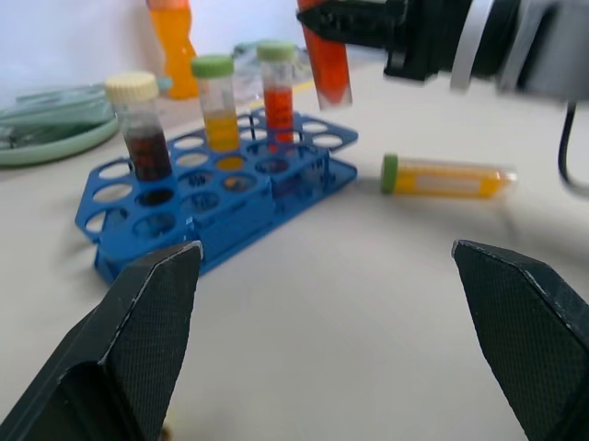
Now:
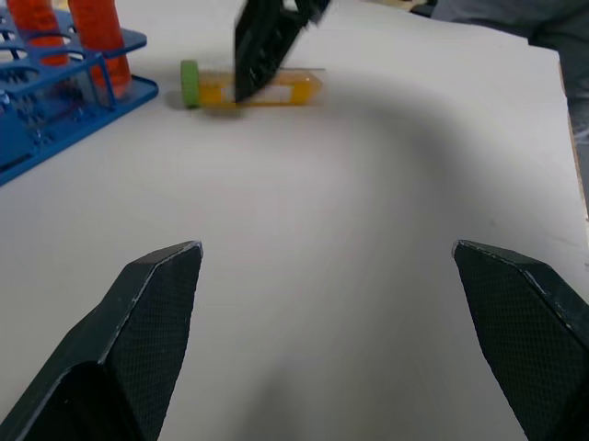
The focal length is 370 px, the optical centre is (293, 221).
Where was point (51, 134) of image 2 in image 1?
[282, 206]
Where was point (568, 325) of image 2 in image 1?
on the gripper
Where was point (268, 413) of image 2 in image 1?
out of view
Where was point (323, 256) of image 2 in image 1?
hidden
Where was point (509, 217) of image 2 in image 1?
out of view
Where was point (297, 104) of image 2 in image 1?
[484, 196]
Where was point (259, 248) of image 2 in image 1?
[458, 332]
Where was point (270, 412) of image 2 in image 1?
out of view
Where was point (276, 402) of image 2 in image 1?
out of view
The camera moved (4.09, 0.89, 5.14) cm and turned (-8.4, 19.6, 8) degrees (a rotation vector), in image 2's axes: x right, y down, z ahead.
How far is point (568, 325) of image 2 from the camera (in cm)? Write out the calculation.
In image 1: it moves with the camera, so can't triangulate
Depth by eye ≈ 6.1 cm
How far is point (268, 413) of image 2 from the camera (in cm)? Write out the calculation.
In image 1: out of view, so can't triangulate
Depth by eye ≈ 12.7 cm
